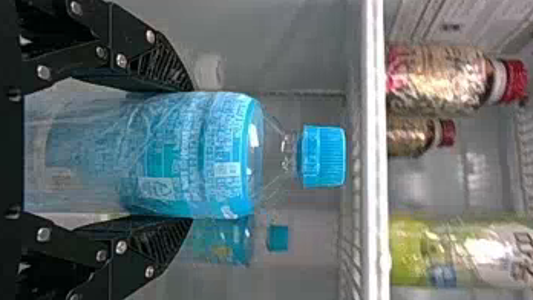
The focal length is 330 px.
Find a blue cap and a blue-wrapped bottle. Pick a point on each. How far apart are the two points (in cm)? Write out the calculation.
Blue cap: at (322, 152), depth ≈ 17.5 cm
Blue-wrapped bottle: at (186, 155), depth ≈ 15.3 cm
Offset in the image plane ≈ 6.4 cm
Depth offset = 17.5 − 15.3 = 2.2 cm
Distance = √(offset in the image plane² + depth offset²) = √(6.4² + 2.2²) = 6.8 cm
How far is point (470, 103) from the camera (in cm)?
26.8
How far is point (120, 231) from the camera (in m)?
0.129
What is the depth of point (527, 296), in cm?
48.7
